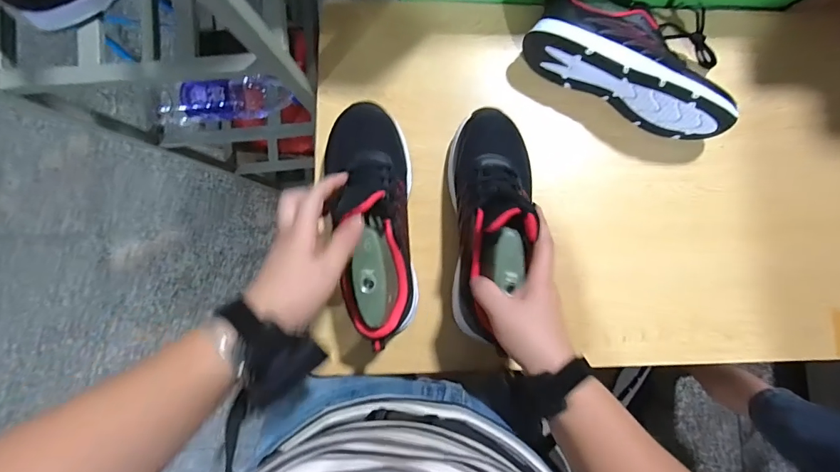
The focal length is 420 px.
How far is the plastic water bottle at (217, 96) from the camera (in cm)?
64.0
